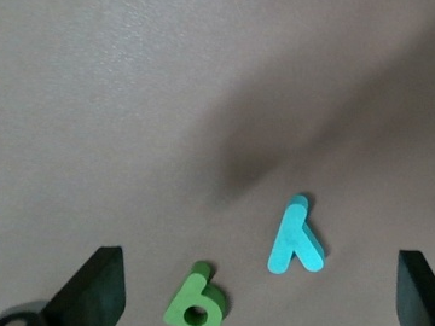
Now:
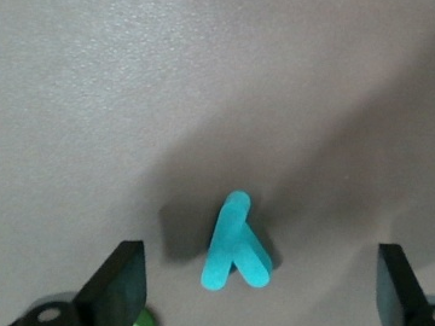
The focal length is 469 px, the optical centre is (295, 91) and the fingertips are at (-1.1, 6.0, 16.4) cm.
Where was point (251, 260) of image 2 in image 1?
[308, 250]
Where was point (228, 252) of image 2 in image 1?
[290, 244]
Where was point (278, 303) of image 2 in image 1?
[329, 284]
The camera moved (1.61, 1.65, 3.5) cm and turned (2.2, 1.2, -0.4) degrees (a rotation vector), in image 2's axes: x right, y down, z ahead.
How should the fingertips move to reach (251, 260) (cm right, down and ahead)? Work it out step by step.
Match in image 1: (308, 250)
Lens distortion: small
With the camera's turn undone = (308, 250) rotated by (-2.2, -1.2, 0.4) degrees = (297, 270)
Disparity in x = 297 - 251 = 46 px
Pixels from centre = 297 - 295 = 2 px
Depth = (focal length · move right - pixels from centre · move ahead) / disparity = (469 · 1.61 - 2 · 3.5) / 46 = (755.09 - 7) / 46 = 748.09 / 46 = 16.3 cm
Right of the camera = (x - centre x) · depth / focal length = (251 - 295) · 16.3 / 469 = -1.5 cm
Down from the camera = (y - centre y) · depth / focal length = (260 - 91) · 16.3 / 469 = 5.9 cm
Offset = (right, down, depth) - fingertips = (-1.5, 5.9, 16.3) - (-1.1, 6.0, 16.4) = (-0.4, -0.1, -0.1) cm
Would closing now pinch that exact spot? yes
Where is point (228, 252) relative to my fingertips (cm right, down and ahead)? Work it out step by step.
Match in image 1: (290, 244)
Lens distortion: small
With the camera's turn undone = (290, 244) rotated by (-2.2, -1.2, 0.4) degrees = (279, 264)
Disparity in x = 279 - 228 = 51 px
Pixels from centre = 279 - 295 = -16 px
Depth = (focal length · move right - pixels from centre · move ahead) / disparity = (469 · 1.61 - (-16) · 3.5) / 51 = (755.09 - (-56)) / 51 = 811.09 / 51 = 15.9 cm
Right of the camera = (x - centre x) · depth / focal length = (228 - 295) · 15.9 / 469 = -2.3 cm
Down from the camera = (y - centre y) · depth / focal length = (252 - 91) · 15.9 / 469 = 5.5 cm
Offset = (right, down, depth) - fingertips = (-2.3, 5.5, 15.9) - (-1.1, 6.0, 16.4) = (-1.2, -0.5, -0.5) cm
Would closing now pinch that exact spot? yes
